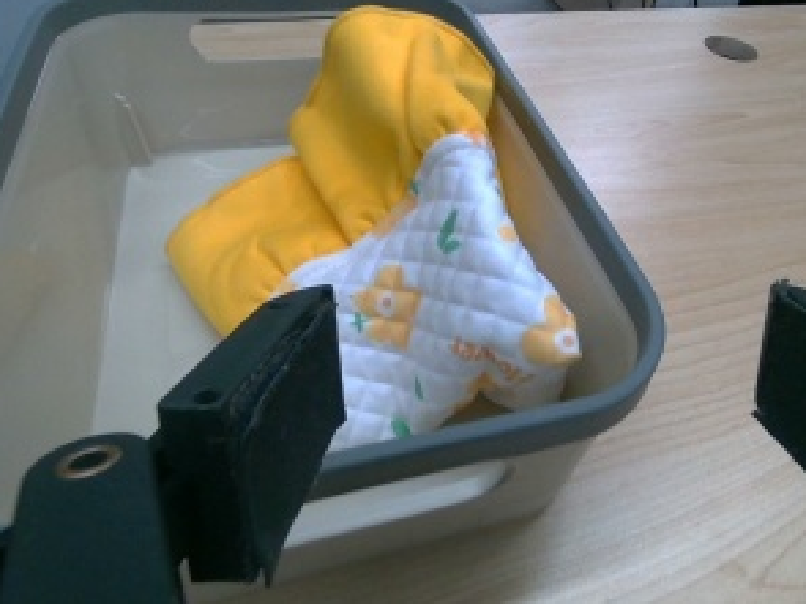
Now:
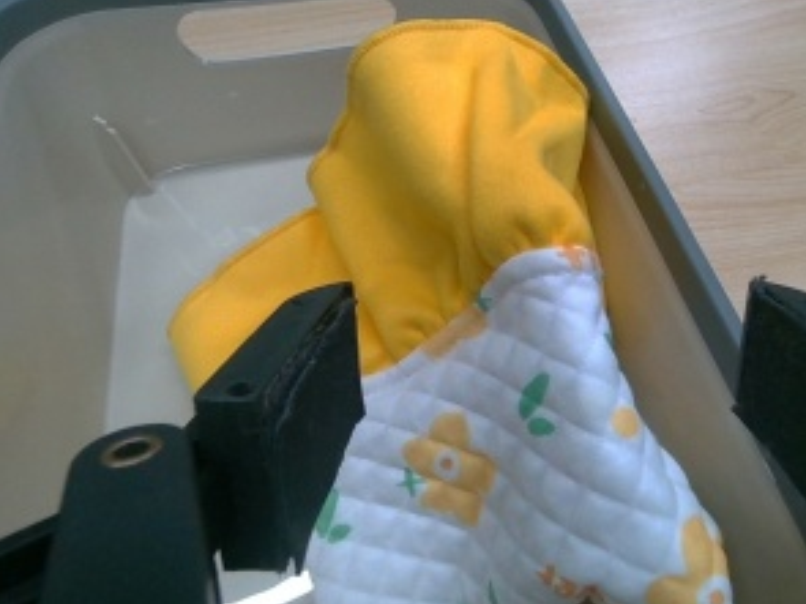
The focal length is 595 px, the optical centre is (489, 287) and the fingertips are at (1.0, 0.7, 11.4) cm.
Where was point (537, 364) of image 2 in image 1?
[449, 207]
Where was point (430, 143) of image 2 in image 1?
[381, 78]
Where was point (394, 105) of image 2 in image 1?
[357, 56]
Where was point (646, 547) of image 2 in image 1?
[520, 307]
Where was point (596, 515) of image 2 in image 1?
[487, 290]
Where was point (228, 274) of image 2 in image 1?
[219, 201]
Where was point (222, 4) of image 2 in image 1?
[224, 16]
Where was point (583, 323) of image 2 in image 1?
[480, 177]
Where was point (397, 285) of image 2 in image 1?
[354, 192]
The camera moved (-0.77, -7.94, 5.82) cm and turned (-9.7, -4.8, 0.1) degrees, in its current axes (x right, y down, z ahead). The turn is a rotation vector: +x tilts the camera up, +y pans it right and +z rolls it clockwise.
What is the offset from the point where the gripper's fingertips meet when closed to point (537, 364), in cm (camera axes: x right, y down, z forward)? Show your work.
Match in image 1: (449, 207)
Lens distortion: small
With the camera's turn undone = (449, 207) rotated by (9.7, 4.8, -0.1) degrees = (498, 101)
Parallax in y = 101 − 364 = -263 px
Pixels from centre = 101 − 287 = -186 px
Depth = (focal length × move down − pixels from centre × move ahead) / parallax = (595 × (-7.94) − (-186) × 5.82) / (-263) = (-4724.3 − (-1082.52)) / (-263) = -3641.78 / (-263) = 13.8 cm
Right of the camera = (x − centre x) × depth / focal length = (537 − 489) × 13.8 / 595 = 1.1 cm
Down from the camera = (y − centre y) × depth / focal length = (364 − 287) × 13.8 / 595 = 1.8 cm
Offset = (right, down, depth) − fingertips = (1.1, 1.8, 13.8) − (1.0, 0.7, 11.4) = (0.1, 1.1, 2.4) cm
Between the fingers? no
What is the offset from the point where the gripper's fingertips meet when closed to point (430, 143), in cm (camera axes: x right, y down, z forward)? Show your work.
Match in image 1: (381, 78)
Lens distortion: small
With the camera's turn undone = (381, 78) rotated by (9.7, 4.8, -0.1) degrees = (425, -40)
Parallax in y = -40 − 143 = -183 px
Pixels from centre = -40 − 287 = -327 px
Depth = (focal length × move down − pixels from centre × move ahead) / parallax = (595 × (-7.94) − (-327) × 5.82) / (-183) = (-4724.3 − (-1903.14)) / (-183) = -2821.16 / (-183) = 15.4 cm
Right of the camera = (x − centre x) × depth / focal length = (430 − 489) × 15.4 / 595 = -1.5 cm
Down from the camera = (y − centre y) × depth / focal length = (143 − 287) × 15.4 / 595 = -3.7 cm
Offset = (right, down, depth) − fingertips = (-1.5, -3.7, 15.4) − (1.0, 0.7, 11.4) = (-2.5, -4.4, 4.0) cm
Between the fingers? no
